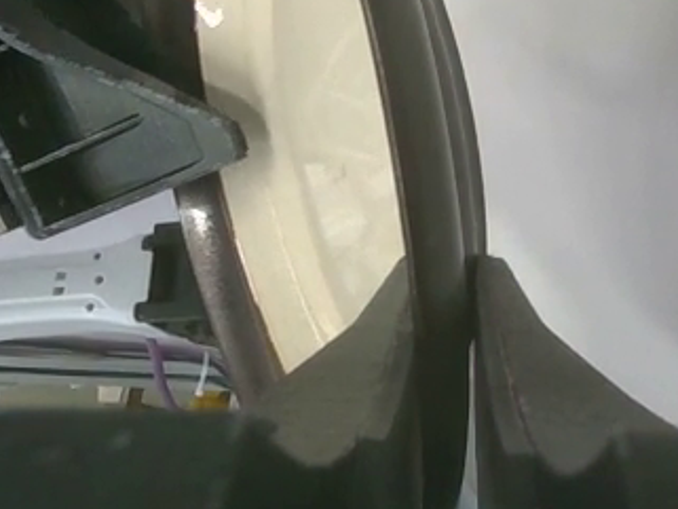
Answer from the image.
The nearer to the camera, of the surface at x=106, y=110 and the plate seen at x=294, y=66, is the plate seen at x=294, y=66.
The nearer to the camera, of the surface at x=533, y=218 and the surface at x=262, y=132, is the surface at x=262, y=132.
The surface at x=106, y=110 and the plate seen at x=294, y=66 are 70 mm apart.
